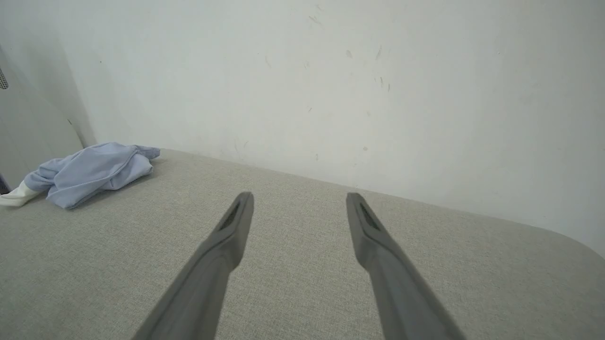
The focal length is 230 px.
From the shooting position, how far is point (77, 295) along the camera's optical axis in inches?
9.59

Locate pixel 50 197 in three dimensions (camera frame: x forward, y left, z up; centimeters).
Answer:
(35.8, 40.4, -4.5)

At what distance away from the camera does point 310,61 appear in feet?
1.80

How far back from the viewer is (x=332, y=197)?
44.5 centimetres

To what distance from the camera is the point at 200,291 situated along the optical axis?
0.216 feet

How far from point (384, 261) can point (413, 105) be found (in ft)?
1.72

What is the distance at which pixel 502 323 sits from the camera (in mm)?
234

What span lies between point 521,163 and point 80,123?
59.91 inches

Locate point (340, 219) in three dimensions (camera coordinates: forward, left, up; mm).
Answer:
(373, -63, -82)

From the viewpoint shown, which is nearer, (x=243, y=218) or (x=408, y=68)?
(x=243, y=218)

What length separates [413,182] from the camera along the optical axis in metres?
0.59

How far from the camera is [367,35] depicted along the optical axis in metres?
0.49

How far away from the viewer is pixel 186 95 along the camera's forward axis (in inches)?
28.12

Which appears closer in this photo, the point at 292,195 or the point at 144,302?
the point at 144,302

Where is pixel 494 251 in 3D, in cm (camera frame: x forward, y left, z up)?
(33.3, -28.4, -12.2)

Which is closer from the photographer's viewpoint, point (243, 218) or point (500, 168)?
point (243, 218)

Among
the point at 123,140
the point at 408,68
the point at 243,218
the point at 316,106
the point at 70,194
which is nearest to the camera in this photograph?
the point at 243,218

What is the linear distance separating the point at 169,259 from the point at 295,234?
16.2 centimetres

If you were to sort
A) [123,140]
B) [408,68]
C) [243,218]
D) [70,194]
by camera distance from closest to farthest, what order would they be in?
[243,218], [70,194], [408,68], [123,140]

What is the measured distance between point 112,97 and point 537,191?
1.30 meters

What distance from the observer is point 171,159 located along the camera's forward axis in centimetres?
55.8

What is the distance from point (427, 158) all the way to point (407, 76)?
197 mm

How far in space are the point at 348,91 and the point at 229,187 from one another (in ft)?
1.14
